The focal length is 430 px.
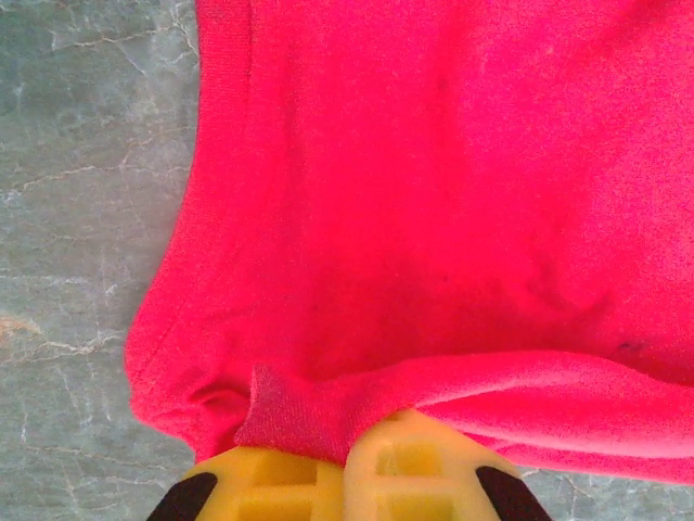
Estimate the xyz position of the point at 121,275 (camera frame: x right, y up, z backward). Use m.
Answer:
(-0.091, -0.006, -0.176)

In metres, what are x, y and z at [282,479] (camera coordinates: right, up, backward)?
(-0.010, -0.037, -0.072)

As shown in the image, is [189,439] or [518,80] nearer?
[518,80]

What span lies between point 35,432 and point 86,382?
37 millimetres

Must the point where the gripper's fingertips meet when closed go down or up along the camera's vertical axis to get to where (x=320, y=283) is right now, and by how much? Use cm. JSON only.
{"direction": "up", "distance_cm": 2.5}

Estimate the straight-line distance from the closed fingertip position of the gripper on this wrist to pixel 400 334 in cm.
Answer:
10.2

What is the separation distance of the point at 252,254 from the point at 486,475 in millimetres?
133

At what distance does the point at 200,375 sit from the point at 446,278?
4.52 inches

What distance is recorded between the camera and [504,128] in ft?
0.553

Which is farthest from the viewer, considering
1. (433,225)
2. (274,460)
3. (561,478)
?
(561,478)

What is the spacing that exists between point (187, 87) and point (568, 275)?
175 mm

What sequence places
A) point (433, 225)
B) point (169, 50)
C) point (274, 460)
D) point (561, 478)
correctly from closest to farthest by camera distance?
1. point (274, 460)
2. point (169, 50)
3. point (433, 225)
4. point (561, 478)

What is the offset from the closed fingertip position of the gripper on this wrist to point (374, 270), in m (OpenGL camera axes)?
(0.013, 0.031, -0.090)

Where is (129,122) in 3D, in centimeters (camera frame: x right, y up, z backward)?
(-7.9, 5.2, -15.7)

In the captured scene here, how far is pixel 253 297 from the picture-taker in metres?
0.181

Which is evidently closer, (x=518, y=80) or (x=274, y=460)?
(x=274, y=460)

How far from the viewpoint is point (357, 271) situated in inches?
7.21

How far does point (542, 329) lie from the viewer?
0.195 m

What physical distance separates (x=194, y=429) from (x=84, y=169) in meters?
0.118

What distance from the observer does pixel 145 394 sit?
18.6 cm

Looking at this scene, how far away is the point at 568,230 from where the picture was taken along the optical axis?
0.183 metres

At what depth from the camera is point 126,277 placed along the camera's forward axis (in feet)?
0.579

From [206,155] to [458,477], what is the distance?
0.465ft

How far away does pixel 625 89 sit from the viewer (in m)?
0.166

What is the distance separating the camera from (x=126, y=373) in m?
0.189

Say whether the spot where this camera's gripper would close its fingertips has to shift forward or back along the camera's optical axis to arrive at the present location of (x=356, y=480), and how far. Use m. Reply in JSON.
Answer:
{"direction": "back", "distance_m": 0.031}
